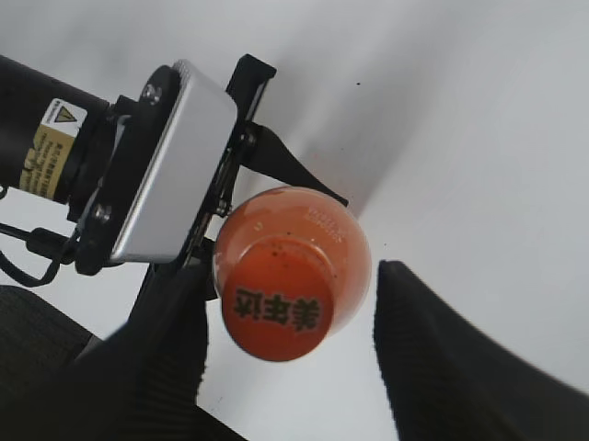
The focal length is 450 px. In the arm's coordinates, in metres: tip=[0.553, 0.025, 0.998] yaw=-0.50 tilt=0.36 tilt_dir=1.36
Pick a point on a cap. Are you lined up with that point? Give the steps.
Cap: pixel (281, 309)
Spot straight below the gripper: (292, 298)
Offset right in the image ≈ -0.003 m
Offset up in the image ≈ -0.001 m
Image right, in the arm's axes = (cos(yaw), sin(yaw)) = (cos(-0.50), sin(-0.50)) = (0.878, -0.479)
Image up, in the arm's axes = (-sin(yaw), cos(yaw)) = (0.479, 0.878)
Move = offset right * image right + offset up * image up = -0.003 * (0.878, -0.479) + (-0.001) * (0.479, 0.878) = (-0.003, 0.001) m
New position = tip + move = (0.553, 0.025) + (-0.003, 0.001) = (0.550, 0.026) m
Length of the move = sqrt((-0.003)^2 + 0.001^2) = 0.003 m
Lined up (within 0.02 m)? 0.003 < 0.02, so yes
